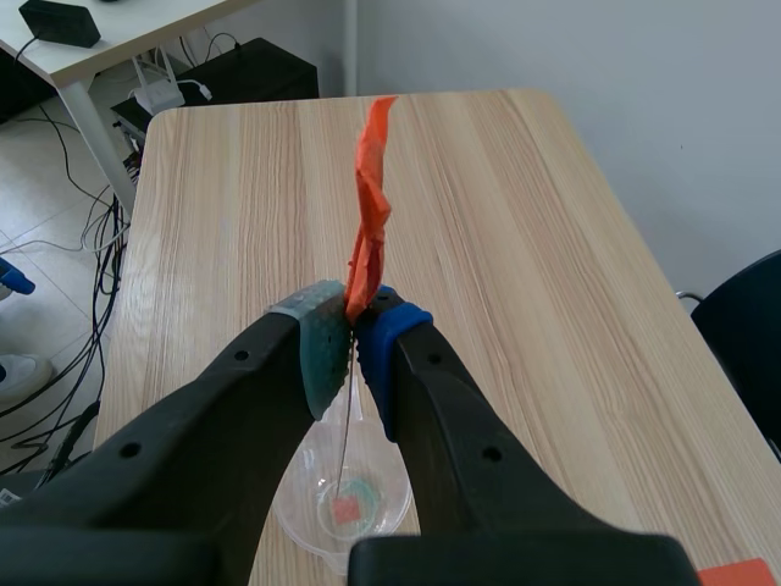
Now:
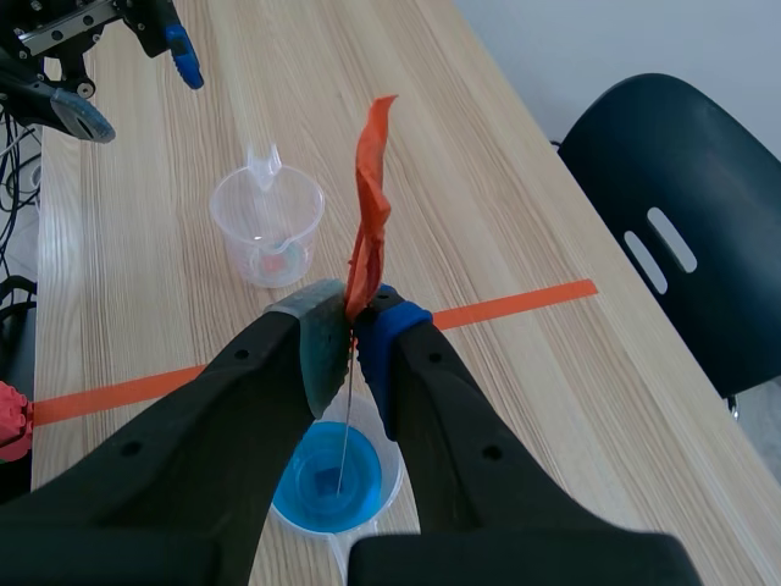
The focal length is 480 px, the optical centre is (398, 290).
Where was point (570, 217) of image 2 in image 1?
[728, 450]
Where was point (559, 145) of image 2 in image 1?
[698, 301]
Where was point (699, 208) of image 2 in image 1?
out of view
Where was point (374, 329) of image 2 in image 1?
on the gripper
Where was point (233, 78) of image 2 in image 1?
[320, 236]
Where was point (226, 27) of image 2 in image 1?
[318, 169]
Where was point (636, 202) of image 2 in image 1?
out of view
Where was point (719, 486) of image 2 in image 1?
out of view
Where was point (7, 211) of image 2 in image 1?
[109, 295]
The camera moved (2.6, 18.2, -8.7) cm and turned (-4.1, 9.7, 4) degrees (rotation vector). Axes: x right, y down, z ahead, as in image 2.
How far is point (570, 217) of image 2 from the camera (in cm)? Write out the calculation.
Match in image 1: (728, 450)
Lens distortion: small
Corrected for the turn = (728, 450) rotated by (4.1, -9.7, -4) degrees = (623, 382)
Parallax in y = 382 - 217 = 165 px
Pixels from centre = 382 - 290 = 92 px
Depth = (focal length * move down - pixels from centre * move ahead) / parallax = (480 * 18.2 - 92 * (-8.7)) / 165 = (8736 - (-800.4)) / 165 = 9536.4 / 165 = 57.8 cm
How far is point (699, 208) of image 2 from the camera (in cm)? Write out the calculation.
Match in image 1: out of view, so can't triangulate
Depth ≈ 62.1 cm
